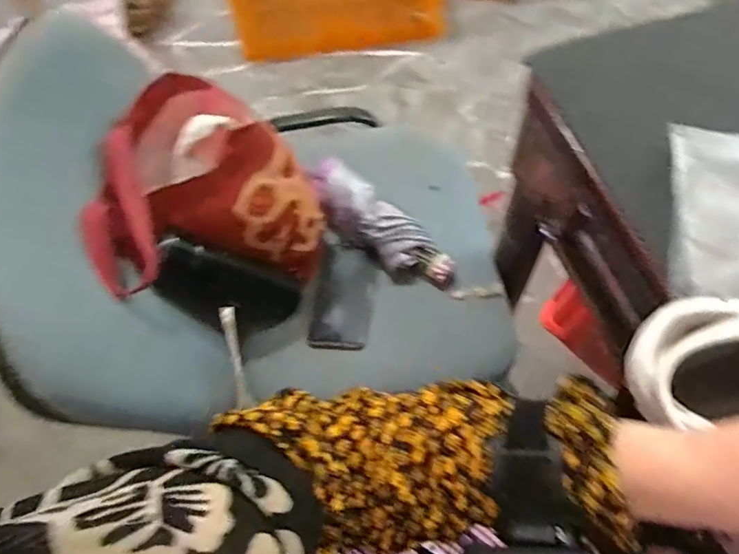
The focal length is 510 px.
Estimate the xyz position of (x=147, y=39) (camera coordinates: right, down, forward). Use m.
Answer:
(-0.802, -0.863, 1.938)

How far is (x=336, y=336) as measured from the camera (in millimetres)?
695

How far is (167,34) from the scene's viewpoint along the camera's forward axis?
194.7 centimetres

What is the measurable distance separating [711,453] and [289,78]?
1805 mm

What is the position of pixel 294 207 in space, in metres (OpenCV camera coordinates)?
(-0.096, -0.089, 0.673)

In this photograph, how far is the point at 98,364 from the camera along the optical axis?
0.621 meters

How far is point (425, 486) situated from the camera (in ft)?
0.876

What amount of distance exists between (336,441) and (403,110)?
4.457 ft

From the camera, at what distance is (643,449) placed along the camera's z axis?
0.227 meters

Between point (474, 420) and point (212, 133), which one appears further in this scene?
point (212, 133)

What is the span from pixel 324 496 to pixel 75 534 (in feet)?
0.377

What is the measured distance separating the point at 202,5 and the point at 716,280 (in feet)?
6.553

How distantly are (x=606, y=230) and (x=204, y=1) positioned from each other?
191.2cm

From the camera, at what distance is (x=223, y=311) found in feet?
2.358

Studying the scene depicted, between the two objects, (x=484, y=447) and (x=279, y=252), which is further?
(x=279, y=252)

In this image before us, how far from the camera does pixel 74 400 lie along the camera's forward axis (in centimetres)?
61.2

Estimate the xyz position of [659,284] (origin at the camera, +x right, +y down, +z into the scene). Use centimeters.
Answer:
(21.9, 0.6, 37.4)

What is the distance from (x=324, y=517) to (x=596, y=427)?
14.3 centimetres

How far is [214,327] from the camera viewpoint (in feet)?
2.367

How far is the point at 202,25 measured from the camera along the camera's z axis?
6.365ft

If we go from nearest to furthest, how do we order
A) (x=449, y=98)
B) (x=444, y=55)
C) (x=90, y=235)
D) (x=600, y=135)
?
(x=90, y=235), (x=600, y=135), (x=449, y=98), (x=444, y=55)

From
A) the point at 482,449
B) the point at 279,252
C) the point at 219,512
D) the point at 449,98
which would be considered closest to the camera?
the point at 219,512

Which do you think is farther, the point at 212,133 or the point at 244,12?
the point at 244,12
